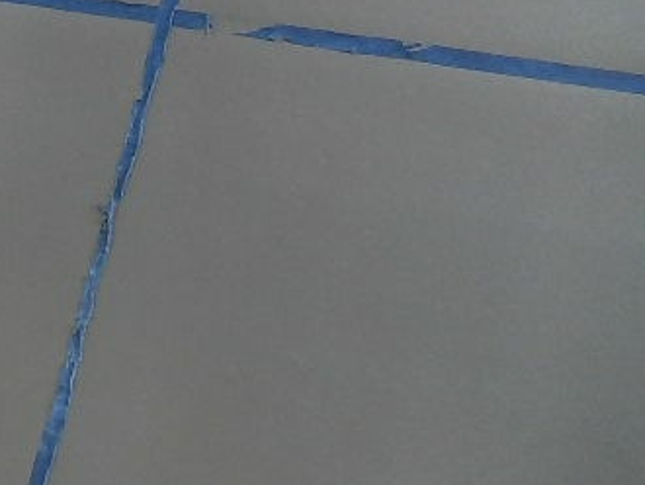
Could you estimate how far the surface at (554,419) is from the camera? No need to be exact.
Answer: That's 42 centimeters.
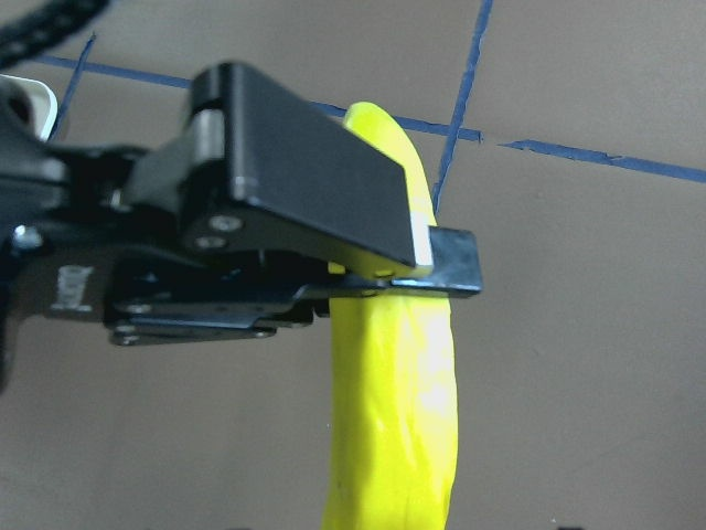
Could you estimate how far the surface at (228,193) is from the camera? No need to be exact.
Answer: That's 9 centimeters.
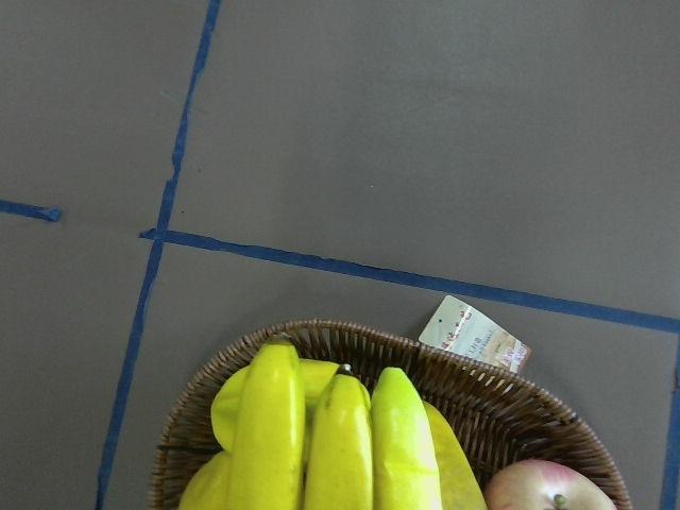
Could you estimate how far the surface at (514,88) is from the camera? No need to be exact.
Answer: That's 38 centimeters.
